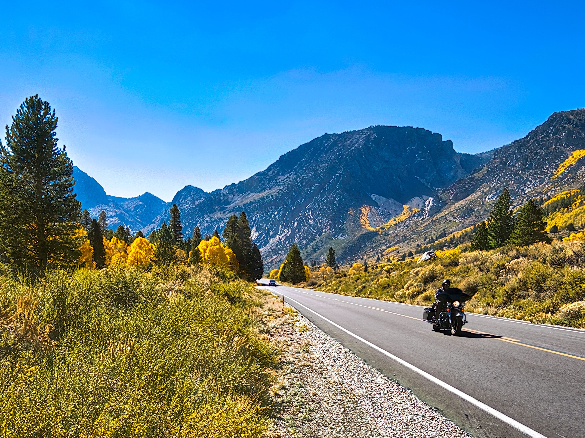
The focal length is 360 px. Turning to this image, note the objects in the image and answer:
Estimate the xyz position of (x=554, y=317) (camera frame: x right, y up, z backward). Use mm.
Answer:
(8557, -3220, -11159)

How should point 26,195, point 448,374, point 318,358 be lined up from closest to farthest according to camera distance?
point 448,374
point 318,358
point 26,195

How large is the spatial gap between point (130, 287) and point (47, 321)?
378 cm

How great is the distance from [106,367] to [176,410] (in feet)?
3.68

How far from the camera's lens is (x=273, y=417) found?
4487mm

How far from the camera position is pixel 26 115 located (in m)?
23.0

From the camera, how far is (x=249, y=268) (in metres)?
72.9

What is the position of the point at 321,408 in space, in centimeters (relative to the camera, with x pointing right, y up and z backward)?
(41, -260, -491)

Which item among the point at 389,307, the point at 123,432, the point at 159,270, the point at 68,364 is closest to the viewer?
the point at 123,432

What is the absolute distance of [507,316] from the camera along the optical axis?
1324 cm

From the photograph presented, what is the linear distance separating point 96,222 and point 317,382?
63.2 meters

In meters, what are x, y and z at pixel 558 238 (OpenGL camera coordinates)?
(43.55, -3.30, -56.00)

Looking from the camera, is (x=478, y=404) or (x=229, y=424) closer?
(x=229, y=424)

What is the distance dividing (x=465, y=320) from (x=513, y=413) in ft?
20.8

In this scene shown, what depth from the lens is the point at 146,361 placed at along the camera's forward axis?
4101 millimetres

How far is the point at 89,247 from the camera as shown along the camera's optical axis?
53.6 meters

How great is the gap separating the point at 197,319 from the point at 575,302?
38.9ft

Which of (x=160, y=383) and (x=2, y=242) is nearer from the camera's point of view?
(x=160, y=383)

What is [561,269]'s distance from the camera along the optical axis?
45.5ft

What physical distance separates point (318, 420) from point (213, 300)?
296 inches

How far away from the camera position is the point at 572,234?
54.9 metres

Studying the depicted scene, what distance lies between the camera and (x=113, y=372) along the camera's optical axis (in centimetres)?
386

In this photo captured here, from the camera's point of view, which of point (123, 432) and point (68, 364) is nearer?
point (123, 432)
